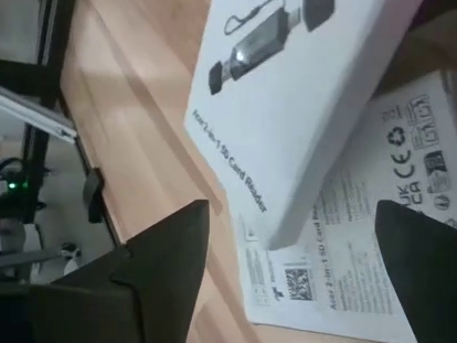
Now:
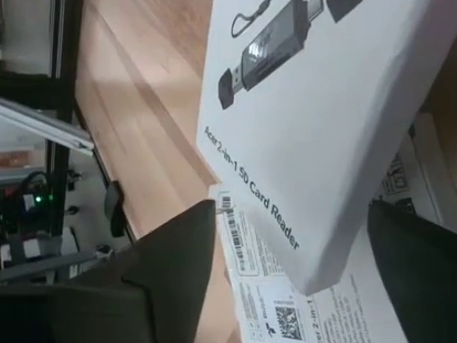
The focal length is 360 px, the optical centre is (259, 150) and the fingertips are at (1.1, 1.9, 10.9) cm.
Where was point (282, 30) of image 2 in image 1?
[267, 33]
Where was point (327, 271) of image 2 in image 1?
[289, 228]
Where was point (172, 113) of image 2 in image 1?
[161, 105]
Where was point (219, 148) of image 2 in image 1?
[205, 128]
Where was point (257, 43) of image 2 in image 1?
[246, 42]
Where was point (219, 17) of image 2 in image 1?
[215, 17]
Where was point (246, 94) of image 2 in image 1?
[233, 83]
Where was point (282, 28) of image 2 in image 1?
[267, 32]
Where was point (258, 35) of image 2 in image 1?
[247, 36]
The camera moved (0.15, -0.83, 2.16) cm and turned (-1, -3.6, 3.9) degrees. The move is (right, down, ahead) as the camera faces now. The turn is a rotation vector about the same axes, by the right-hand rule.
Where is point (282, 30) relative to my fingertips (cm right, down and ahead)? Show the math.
In image 1: (267, 33)
Lens distortion: small
With the camera's turn undone = (267, 33) rotated by (1, 3.6, -3.9) degrees = (282, 25)
Shift in y = 25 - 30 = -5 px, too small to triangulate
Depth ≈ 9.3 cm
Right of the camera = (x - centre x) × depth / focal length = (282 - 259) × 9.3 / 360 = 0.6 cm
Down from the camera = (y - centre y) × depth / focal length = (30 - 150) × 9.3 / 360 = -3.1 cm
Offset = (right, down, depth) - fingertips = (0.6, -3.1, 9.3) - (1.1, 1.9, 10.9) = (-0.5, -5.0, -1.6) cm
If I closed now, would that point be between the fingertips? no
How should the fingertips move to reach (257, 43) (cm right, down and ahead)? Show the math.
In image 1: (246, 42)
Lens distortion: small
With the camera's turn undone = (246, 42) rotated by (1, 3.6, -3.9) degrees = (261, 36)
Shift in y = 36 - 43 = -7 px, too small to triangulate
Depth ≈ 10.3 cm
Right of the camera = (x - centre x) × depth / focal length = (257 - 259) × 10.3 / 360 = -0.1 cm
Down from the camera = (y - centre y) × depth / focal length = (43 - 150) × 10.3 / 360 = -3.1 cm
Offset = (right, down, depth) - fingertips = (-0.1, -3.1, 10.3) - (1.1, 1.9, 10.9) = (-1.2, -5.0, -0.6) cm
If I closed now, would that point be between the fingertips? no
